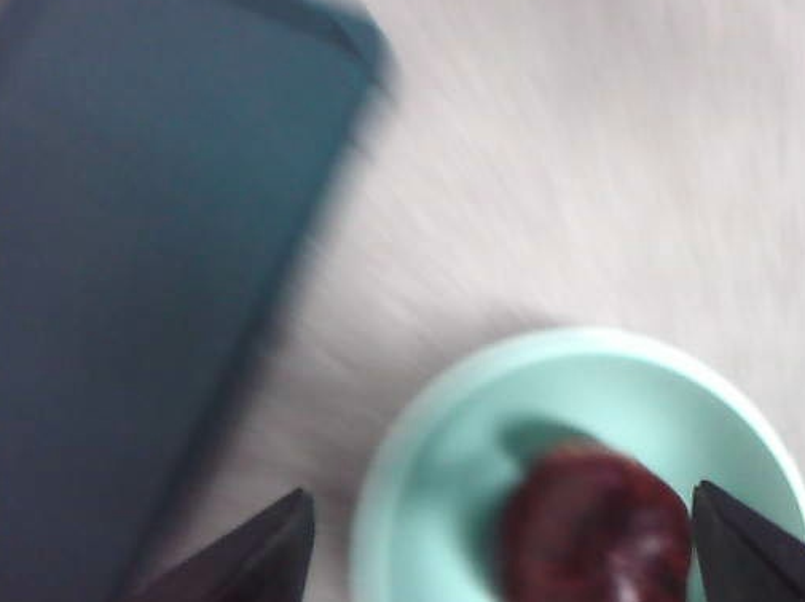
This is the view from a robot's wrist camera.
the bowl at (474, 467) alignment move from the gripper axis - left: 1.2cm, down: 5.4cm
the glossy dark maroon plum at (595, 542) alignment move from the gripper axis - right: 2.2cm, down: 4.4cm
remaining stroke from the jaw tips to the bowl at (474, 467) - 10.2cm
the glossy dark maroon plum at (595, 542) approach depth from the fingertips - 4.9cm
